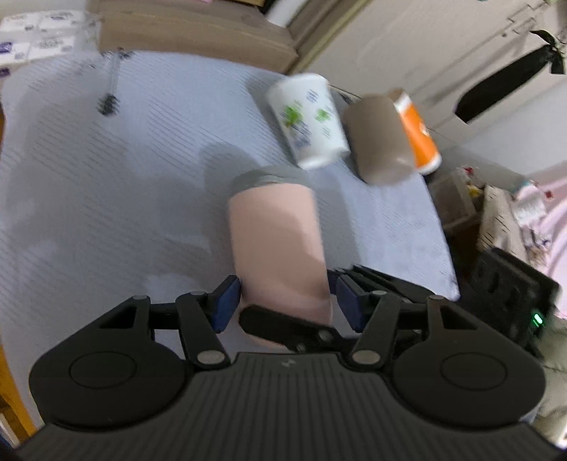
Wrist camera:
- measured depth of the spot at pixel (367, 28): 46.0 centimeters
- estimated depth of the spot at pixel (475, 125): 103.0 centimeters
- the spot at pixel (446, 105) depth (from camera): 81.1 centimeters
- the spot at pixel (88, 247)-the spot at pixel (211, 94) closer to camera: The spot at pixel (88, 247)
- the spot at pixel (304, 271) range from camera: 14.9 centimeters
